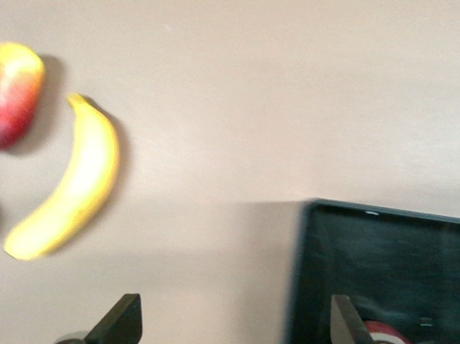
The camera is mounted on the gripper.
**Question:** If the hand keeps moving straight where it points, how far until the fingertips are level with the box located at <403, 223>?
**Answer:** It's 17.5 centimeters.

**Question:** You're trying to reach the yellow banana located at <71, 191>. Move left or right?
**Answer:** left

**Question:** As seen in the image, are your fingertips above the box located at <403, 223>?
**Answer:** No.

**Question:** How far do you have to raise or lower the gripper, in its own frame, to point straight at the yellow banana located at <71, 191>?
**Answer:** The gripper's vertical error to the yellow banana located at <71, 191>, expressed in its own frame, is 4.7 centimeters up.

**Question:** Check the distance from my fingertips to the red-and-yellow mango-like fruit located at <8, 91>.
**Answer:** 32.0 centimeters from the fingertips.

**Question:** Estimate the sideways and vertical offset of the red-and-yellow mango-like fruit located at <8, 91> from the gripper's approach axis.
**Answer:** Shift 23.4 centimeters to the left and 14.6 centimeters up.

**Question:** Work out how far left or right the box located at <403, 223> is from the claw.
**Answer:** About 16.5 centimeters to the right, I think.

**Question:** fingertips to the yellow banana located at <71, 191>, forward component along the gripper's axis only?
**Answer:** 16.4 centimeters ahead.

